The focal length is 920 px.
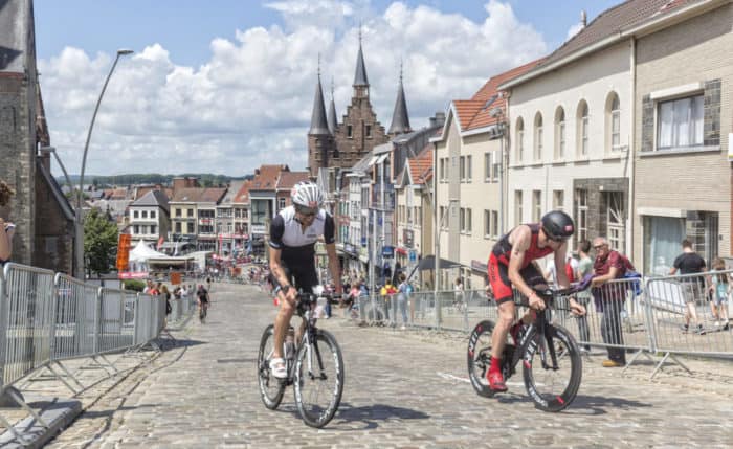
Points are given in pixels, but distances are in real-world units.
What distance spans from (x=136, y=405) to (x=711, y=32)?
17.7 meters

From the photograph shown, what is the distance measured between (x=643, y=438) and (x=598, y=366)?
5.87m

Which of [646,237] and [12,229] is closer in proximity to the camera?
[12,229]

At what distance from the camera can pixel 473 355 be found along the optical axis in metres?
8.20

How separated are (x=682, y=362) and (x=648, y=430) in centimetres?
585

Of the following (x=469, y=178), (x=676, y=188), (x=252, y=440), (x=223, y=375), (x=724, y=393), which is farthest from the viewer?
(x=469, y=178)

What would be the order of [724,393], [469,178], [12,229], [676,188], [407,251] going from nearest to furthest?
1. [12,229]
2. [724,393]
3. [676,188]
4. [469,178]
5. [407,251]

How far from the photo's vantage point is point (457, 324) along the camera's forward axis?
20969mm

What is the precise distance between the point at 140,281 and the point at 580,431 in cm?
6266

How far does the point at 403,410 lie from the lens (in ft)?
24.3

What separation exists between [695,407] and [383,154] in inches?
2850

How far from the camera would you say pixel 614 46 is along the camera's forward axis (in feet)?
88.3

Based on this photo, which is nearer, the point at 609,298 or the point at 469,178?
the point at 609,298

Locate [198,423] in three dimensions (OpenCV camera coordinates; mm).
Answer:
(-1274, 1508, 6969)

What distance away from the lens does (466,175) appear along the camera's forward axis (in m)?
47.7

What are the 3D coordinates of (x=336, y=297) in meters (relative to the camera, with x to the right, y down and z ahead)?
(-0.23, 0.56, 6.96)

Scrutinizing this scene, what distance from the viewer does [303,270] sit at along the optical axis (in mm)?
7168

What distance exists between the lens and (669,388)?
9.41m

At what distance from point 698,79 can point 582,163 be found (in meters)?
8.42

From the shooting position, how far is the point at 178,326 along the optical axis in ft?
113

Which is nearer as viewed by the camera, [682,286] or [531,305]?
[531,305]

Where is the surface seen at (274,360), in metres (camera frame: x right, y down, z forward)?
(-0.71, 1.06, 7.16)

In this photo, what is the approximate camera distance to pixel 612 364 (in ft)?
38.5
